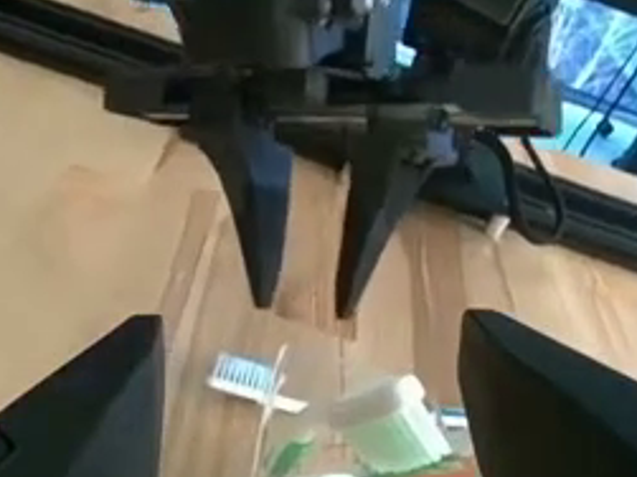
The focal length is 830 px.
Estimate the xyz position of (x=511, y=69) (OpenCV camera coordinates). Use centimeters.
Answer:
(6.4, -5.7, 28.1)

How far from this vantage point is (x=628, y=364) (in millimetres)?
495

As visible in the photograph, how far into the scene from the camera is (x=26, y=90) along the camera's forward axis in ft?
1.65

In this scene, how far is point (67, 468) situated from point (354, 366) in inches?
13.59

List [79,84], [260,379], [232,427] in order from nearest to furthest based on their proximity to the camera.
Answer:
[232,427] < [260,379] < [79,84]

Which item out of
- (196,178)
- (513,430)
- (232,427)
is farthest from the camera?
(196,178)

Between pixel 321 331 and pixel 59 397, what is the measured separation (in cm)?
34.3

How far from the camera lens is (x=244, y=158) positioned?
1.061 ft

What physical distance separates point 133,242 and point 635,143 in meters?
2.49

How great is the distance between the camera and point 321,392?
38.1 centimetres

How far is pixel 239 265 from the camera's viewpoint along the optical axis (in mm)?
437

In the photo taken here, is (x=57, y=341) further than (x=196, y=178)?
No

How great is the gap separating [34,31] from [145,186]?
163mm

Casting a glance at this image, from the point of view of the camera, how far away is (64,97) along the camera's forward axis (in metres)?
0.52

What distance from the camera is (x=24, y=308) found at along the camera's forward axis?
1.155 feet

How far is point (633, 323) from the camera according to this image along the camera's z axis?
21.15 inches

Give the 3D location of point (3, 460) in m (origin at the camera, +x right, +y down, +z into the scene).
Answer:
(-0.025, 0.018, 0.065)

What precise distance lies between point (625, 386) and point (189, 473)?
256mm

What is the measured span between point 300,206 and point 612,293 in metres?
0.22

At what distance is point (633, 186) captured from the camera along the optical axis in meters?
0.72

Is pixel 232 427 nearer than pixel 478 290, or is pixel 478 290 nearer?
pixel 232 427

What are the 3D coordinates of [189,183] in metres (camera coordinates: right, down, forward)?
(-0.078, -0.033, 0.483)
